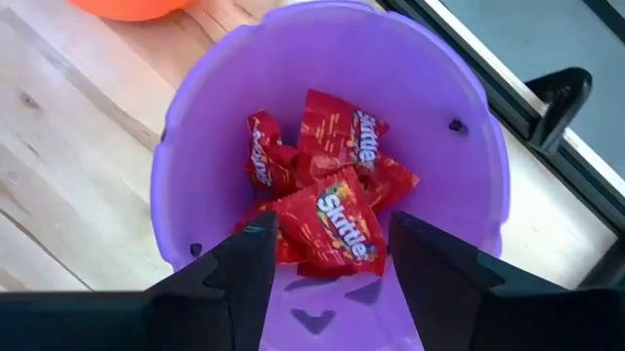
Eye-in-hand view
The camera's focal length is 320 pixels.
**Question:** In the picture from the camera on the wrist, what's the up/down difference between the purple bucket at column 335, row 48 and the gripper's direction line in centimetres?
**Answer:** up by 5.9

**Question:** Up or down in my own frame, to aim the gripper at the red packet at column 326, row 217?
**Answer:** down

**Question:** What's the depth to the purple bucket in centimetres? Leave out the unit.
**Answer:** 18.2

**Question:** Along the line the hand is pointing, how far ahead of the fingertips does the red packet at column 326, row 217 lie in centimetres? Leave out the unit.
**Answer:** 9.9

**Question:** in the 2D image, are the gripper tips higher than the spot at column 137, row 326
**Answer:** yes

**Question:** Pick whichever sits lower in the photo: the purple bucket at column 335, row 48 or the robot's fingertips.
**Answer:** the robot's fingertips

